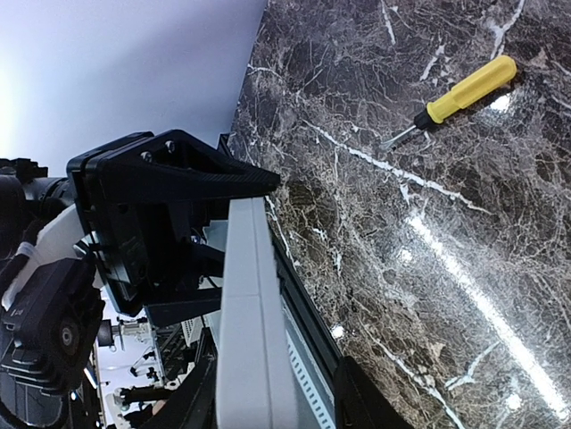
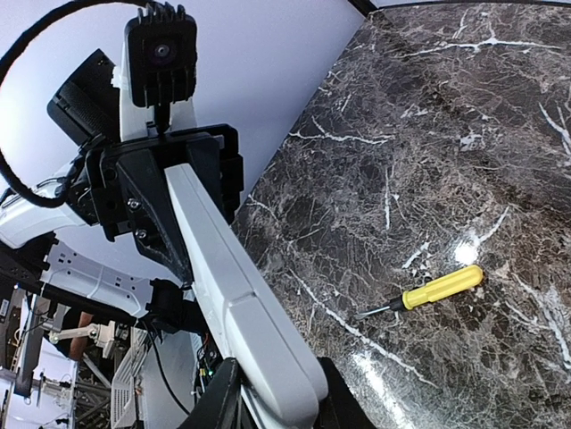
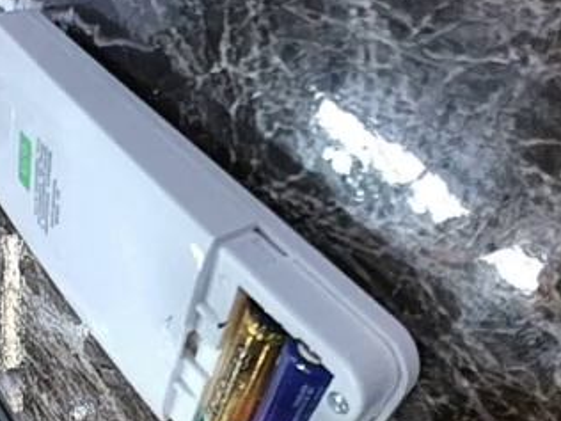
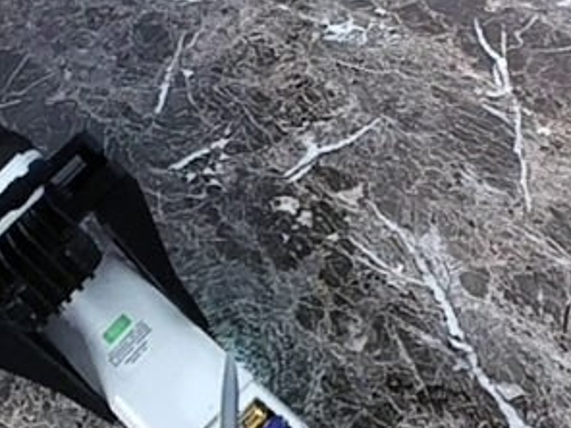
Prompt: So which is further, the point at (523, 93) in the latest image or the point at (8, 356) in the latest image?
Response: the point at (523, 93) in the latest image

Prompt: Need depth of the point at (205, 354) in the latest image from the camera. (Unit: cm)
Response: I'd say 28.7 centimetres.

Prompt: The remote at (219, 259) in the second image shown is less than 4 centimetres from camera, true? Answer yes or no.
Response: no

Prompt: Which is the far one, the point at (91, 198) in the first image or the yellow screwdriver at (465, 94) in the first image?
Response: The yellow screwdriver at (465, 94) in the first image sits farther back.

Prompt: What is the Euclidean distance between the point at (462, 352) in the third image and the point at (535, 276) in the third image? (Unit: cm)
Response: The distance is about 1.8 centimetres.

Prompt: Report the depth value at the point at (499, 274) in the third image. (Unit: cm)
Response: Maybe 8.2 centimetres.

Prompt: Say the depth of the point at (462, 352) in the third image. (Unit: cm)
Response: 9.0 centimetres or so.

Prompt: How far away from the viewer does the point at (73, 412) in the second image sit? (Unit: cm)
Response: Depth: 223.9 centimetres.

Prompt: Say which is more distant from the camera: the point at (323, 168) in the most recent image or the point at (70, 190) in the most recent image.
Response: I'd go with the point at (323, 168) in the most recent image.

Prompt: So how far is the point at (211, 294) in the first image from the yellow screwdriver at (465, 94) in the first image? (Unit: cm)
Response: About 22.2 centimetres apart.

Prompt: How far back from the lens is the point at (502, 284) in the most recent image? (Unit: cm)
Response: Close to 31.7 centimetres.

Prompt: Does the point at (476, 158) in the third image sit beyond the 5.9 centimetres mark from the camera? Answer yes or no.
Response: yes

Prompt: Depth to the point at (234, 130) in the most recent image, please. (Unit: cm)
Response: Somewhere near 41.0 centimetres.

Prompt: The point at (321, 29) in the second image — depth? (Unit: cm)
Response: Looks like 60.6 centimetres.

